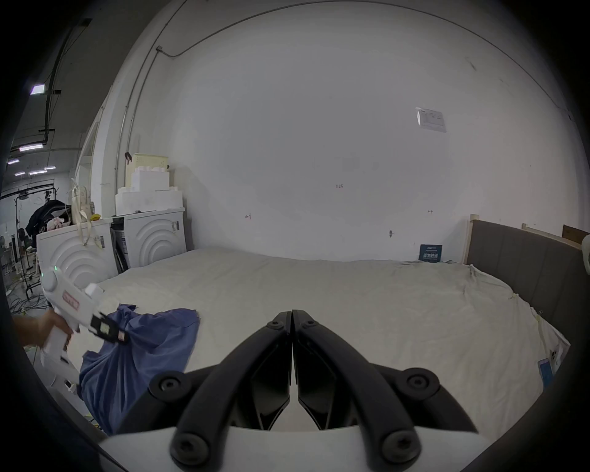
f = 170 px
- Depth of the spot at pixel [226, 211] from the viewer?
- approx. 51.2 in
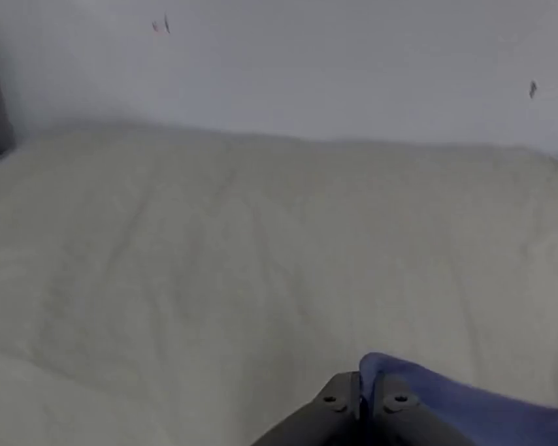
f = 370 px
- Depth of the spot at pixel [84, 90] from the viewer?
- approx. 37.9 in
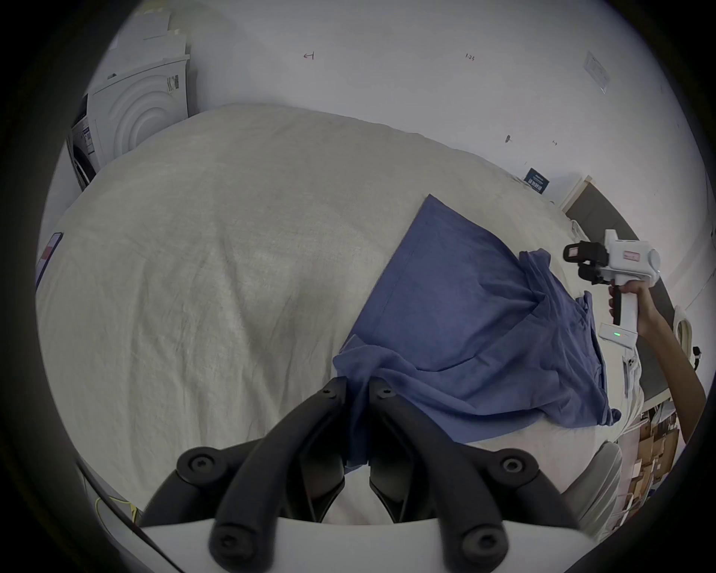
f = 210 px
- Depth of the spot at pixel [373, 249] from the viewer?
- approx. 10.1 in
